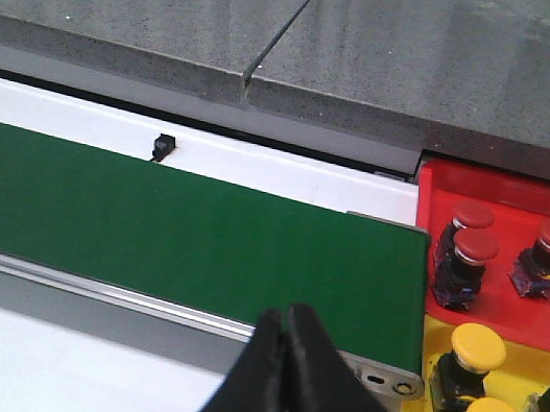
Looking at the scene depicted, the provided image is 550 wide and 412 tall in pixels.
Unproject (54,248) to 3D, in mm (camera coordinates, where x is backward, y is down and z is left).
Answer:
(-400, 33, 169)

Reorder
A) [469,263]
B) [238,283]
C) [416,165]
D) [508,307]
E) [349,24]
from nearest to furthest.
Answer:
1. [238,283]
2. [469,263]
3. [508,307]
4. [416,165]
5. [349,24]

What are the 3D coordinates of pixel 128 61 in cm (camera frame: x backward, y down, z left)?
(-63.2, -17.7, 17.8)

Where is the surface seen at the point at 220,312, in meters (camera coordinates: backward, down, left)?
(-0.370, 0.077, 0.039)

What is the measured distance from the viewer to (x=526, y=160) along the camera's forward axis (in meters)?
0.57

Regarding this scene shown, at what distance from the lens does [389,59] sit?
27.03 inches

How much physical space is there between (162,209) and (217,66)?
23.2cm

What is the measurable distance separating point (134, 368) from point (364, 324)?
0.601 feet

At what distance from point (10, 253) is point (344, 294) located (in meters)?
0.25

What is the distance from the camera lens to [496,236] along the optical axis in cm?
57.0

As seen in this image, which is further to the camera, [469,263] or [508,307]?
[508,307]

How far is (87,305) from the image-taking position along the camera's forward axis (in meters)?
0.45

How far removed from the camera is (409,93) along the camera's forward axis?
0.61m

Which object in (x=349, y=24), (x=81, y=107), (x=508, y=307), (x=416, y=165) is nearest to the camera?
(x=508, y=307)

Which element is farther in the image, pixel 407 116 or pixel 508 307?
pixel 407 116

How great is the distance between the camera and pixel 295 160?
646 mm

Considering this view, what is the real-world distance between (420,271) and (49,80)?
55.5 cm

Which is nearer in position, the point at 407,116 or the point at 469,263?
the point at 469,263

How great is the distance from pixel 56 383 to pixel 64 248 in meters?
0.10

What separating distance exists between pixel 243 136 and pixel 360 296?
0.33 m

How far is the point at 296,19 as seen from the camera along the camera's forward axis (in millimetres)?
762

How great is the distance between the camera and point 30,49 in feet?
2.19

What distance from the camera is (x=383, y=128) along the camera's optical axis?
59.4 cm
